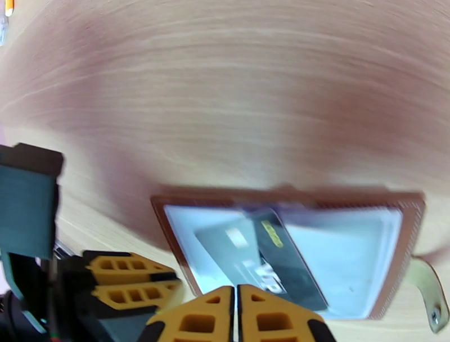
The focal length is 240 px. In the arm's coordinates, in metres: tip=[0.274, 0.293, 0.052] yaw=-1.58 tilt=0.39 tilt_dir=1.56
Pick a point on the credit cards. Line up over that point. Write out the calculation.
Credit cards: at (264, 252)
Where the gripper would land: (266, 235)
Gap right in the picture ≈ 0.000 m
Gap up in the picture ≈ -0.013 m
Picture right, in the arm's axes = (cos(yaw), sin(yaw)) = (cos(-1.58), sin(-1.58)) = (-0.009, -1.000)
Picture up, in the arm's axes = (-sin(yaw), cos(yaw)) = (1.000, -0.009)
Move = gap right × picture right + gap up × picture up = 0.000 × (-0.009, -1.000) + (-0.013) × (1.000, -0.009) = (-0.013, 0.000) m
New position = tip + move = (0.274, 0.293) + (-0.013, 0.000) = (0.261, 0.293) m
Length of the move = √((-0.013)² + 0.000²) = 0.013 m
Lined up already (within 0.02 m)? 0.013 < 0.02, so yes
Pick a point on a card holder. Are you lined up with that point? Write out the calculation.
Card holder: at (413, 225)
Where the gripper would land: (266, 235)
Gap right in the picture ≈ 0.080 m
Gap up in the picture ≈ 0.019 m
Picture right, in the arm's axes = (cos(yaw), sin(yaw)) = (cos(-1.58), sin(-1.58)) = (-0.009, -1.000)
Picture up, in the arm's axes = (-sin(yaw), cos(yaw)) = (1.000, -0.009)
Move = gap right × picture right + gap up × picture up = 0.080 × (-0.009, -1.000) + 0.019 × (1.000, -0.009) = (0.018, -0.080) m
New position = tip + move = (0.274, 0.293) + (0.018, -0.080) = (0.292, 0.213) m
Length of the move = √(0.018² + (-0.080)²) = 0.082 m
Lined up (within 0.02 m)? 0.082 ≥ 0.02, so no
